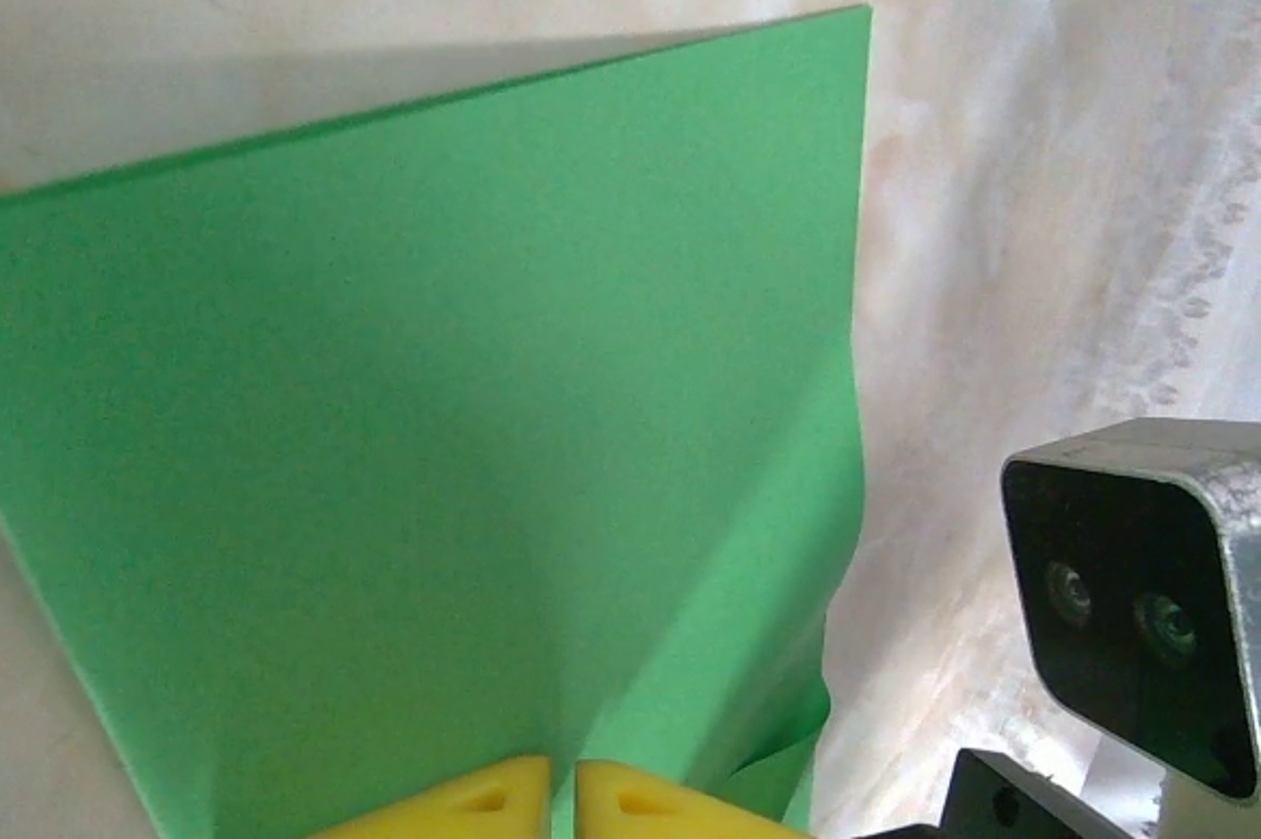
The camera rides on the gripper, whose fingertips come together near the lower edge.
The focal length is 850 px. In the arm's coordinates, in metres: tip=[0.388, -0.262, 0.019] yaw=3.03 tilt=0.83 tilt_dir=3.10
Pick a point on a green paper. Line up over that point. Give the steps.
Green paper: pixel (412, 440)
Where the gripper would land: (543, 789)
Gap right in the picture ≈ -0.015 m
Gap up in the picture ≈ 0.046 m
Picture right, in the arm's axes = (cos(yaw), sin(yaw)) = (cos(3.03), sin(3.03)) = (-0.994, 0.111)
Picture up, in the arm's axes = (-sin(yaw), cos(yaw)) = (-0.111, -0.994)
Move = gap right * picture right + gap up * picture up = -0.015 * (-0.994, 0.111) + 0.046 * (-0.111, -0.994) = (0.010, -0.047) m
Goal = tip + move = (0.388, -0.262) + (0.010, -0.047) = (0.398, -0.309) m
Length of the move = sqrt(0.010^2 + (-0.047)^2) = 0.048 m
Already lined up (within 0.02 m)? 0.048 >= 0.02, so no
